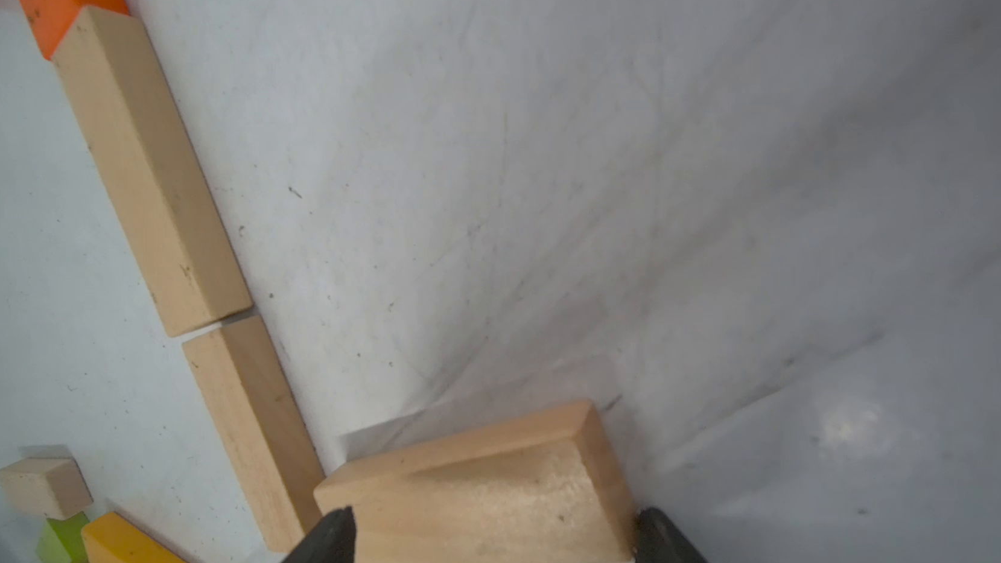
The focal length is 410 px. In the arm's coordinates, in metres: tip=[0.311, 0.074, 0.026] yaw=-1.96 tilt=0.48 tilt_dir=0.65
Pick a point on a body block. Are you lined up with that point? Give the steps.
Body block: at (481, 497)
Going straight down, the gripper lands at: (499, 528)
Error right in the picture ~ -0.005 m
Error up in the picture ~ 0.007 m
Picture right, in the arm's axes = (cos(yaw), sin(yaw)) = (cos(-1.96), sin(-1.96)) = (-0.379, -0.925)
Picture up, in the arm's axes = (-sin(yaw), cos(yaw)) = (0.925, -0.379)
Move = error right * picture right + error up * picture up = -0.005 * (-0.379, -0.925) + 0.007 * (0.925, -0.379) = (0.008, 0.002) m
Goal = tip + move = (0.311, 0.074) + (0.008, 0.002) = (0.319, 0.076) m
Length of the move = sqrt(0.008**2 + 0.002**2) = 0.008 m
Lined up (within 0.02 m)? 0.008 < 0.02, so yes
